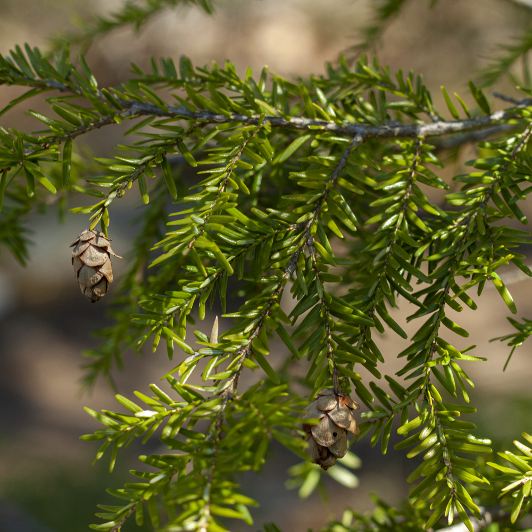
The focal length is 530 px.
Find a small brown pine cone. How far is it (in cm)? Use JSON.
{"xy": [329, 426], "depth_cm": 12.1}
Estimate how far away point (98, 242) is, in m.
0.135
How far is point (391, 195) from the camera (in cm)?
15.4
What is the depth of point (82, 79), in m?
0.156
